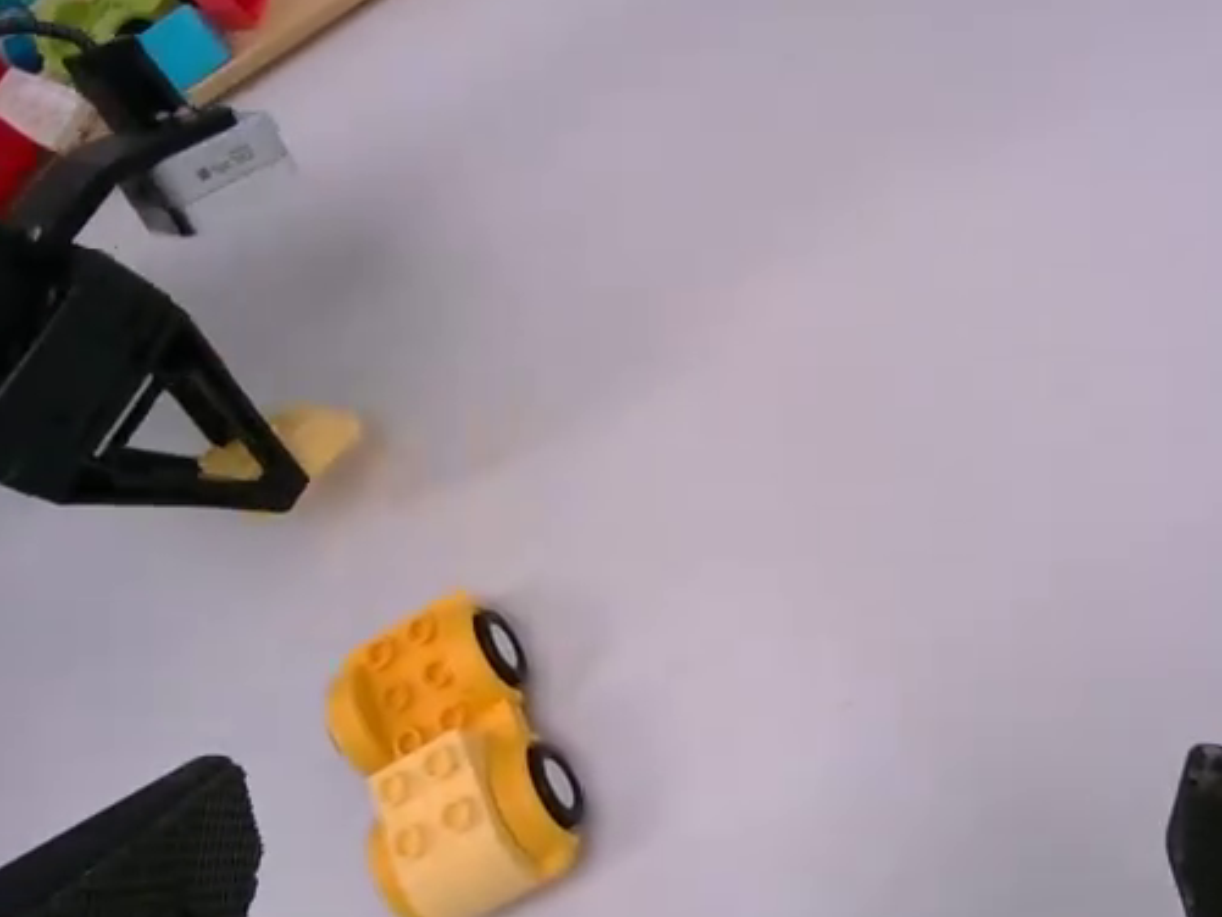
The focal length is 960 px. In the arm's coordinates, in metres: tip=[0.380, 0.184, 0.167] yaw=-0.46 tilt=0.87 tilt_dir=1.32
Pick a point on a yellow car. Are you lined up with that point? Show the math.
Yellow car: pixel (462, 774)
Going straight down, the gripper lands at: (883, 836)
Gap right in the image ~ -0.115 m
Gap up in the image ~ 0.018 m
Image right, in the arm's axes = (cos(yaw), sin(yaw)) = (cos(-0.46), sin(-0.46)) = (0.896, -0.444)
Image up, in the arm's axes = (-sin(yaw), cos(yaw)) = (0.444, 0.896)
Move = gap right * image right + gap up * image up = -0.115 * (0.896, -0.444) + 0.018 * (0.444, 0.896) = (-0.095, 0.067) m
New position = tip + move = (0.380, 0.184) + (-0.095, 0.067) = (0.285, 0.251) m
Length of the move = sqrt((-0.095)**2 + 0.067**2) = 0.116 m
Lined up (within 0.02 m)? 0.116 >= 0.02, so no
